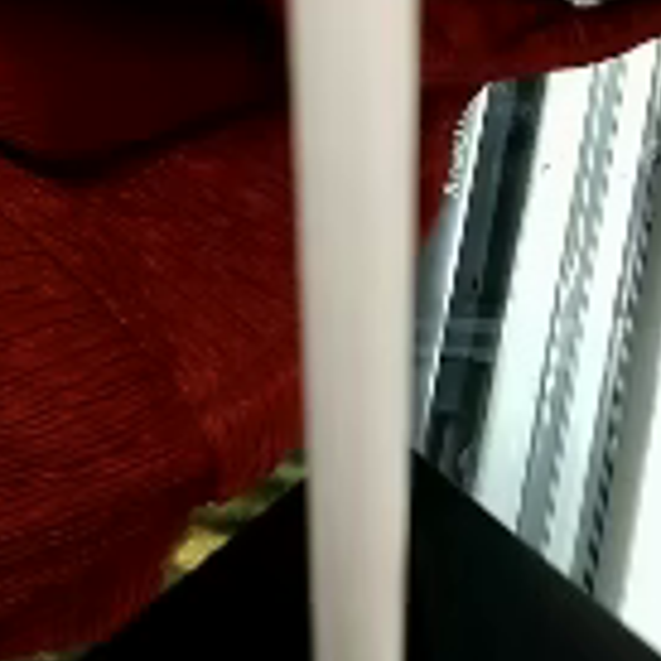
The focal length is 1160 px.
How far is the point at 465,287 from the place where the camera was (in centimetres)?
29.7

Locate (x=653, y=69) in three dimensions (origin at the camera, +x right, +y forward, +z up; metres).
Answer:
(0.087, 0.309, 0.070)

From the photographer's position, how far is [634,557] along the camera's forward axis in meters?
0.303

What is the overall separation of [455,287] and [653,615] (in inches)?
3.96

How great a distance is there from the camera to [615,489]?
0.302 meters

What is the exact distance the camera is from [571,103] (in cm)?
30.5

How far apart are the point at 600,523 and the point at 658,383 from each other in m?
0.040

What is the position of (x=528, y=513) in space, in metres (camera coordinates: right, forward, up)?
(0.051, 0.298, -0.047)

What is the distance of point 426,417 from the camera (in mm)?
293

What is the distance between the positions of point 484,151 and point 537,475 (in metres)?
0.085

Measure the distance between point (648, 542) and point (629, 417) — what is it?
33 millimetres

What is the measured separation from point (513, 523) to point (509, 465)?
1.5 cm

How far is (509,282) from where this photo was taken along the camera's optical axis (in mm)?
299

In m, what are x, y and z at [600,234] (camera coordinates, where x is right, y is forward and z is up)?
(0.071, 0.304, 0.025)

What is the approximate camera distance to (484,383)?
0.296 m

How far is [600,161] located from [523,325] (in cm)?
4.9

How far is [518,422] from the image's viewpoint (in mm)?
298

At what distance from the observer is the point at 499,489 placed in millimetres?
297
